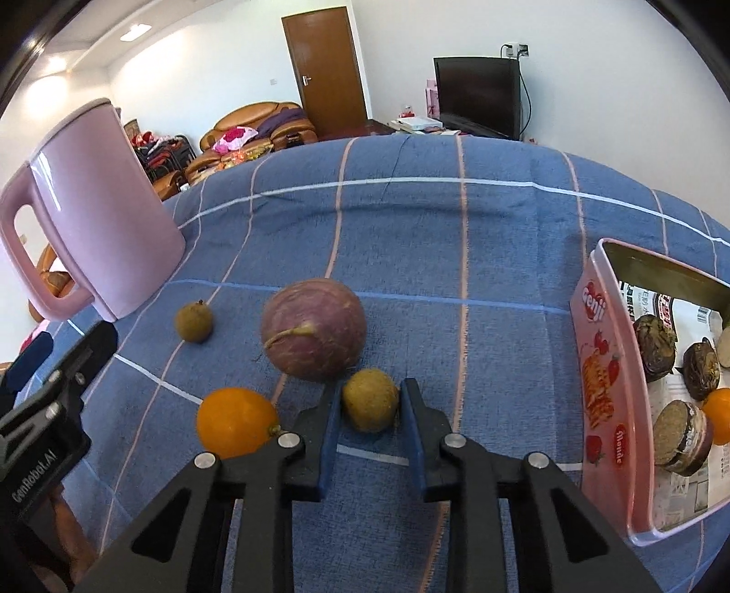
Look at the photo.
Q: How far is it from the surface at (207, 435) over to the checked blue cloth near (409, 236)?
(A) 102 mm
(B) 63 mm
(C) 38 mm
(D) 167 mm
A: (D)
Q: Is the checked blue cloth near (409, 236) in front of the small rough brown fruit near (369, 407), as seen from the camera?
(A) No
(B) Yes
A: (A)
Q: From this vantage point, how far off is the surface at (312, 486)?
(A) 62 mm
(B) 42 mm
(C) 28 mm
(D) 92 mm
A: (A)
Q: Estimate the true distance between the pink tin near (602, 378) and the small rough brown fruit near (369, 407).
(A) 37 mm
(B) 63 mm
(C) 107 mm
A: (C)
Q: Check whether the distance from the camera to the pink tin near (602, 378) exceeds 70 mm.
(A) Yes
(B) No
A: (A)
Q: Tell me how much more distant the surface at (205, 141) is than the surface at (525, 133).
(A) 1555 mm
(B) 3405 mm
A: (A)
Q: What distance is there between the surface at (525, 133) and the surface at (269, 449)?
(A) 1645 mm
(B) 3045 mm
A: (A)
